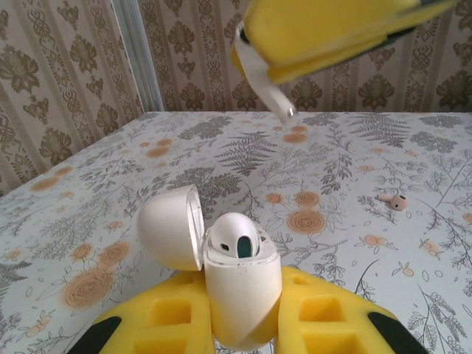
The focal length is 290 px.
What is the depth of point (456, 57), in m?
0.512
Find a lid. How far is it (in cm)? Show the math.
Location: (171, 228)
Opposite edges: (171, 190), (171, 268)
Apparent size = 268 − 190 = 78 px
Actual size ≈ 2.0 cm
Distance = focal length × actual size / apparent size = 290 × 2.0 / 78 = 7.4 cm
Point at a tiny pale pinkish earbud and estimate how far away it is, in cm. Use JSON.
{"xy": [399, 203], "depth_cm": 29.7}
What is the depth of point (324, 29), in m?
0.073
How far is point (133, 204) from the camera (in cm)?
37.2
